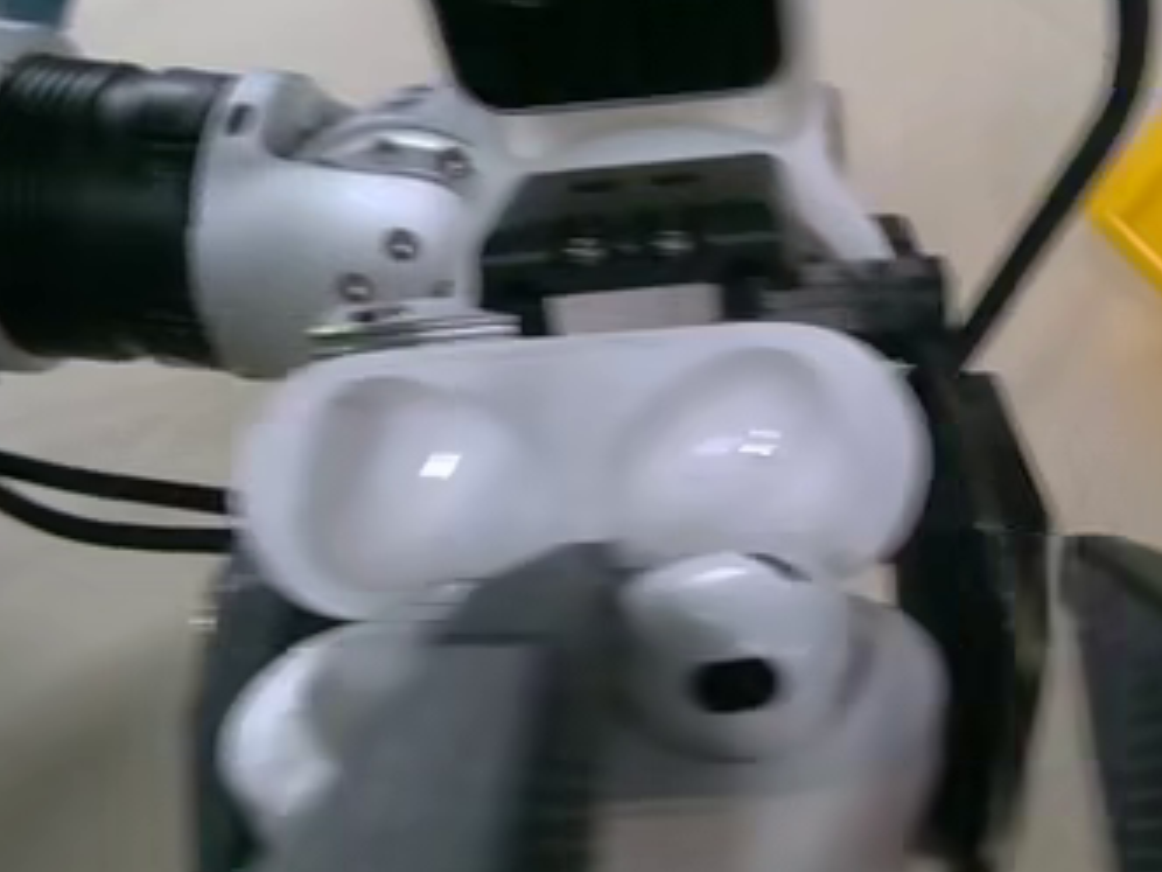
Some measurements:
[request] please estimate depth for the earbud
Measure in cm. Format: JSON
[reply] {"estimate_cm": 10.2}
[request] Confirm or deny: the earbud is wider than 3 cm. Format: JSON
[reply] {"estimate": false}
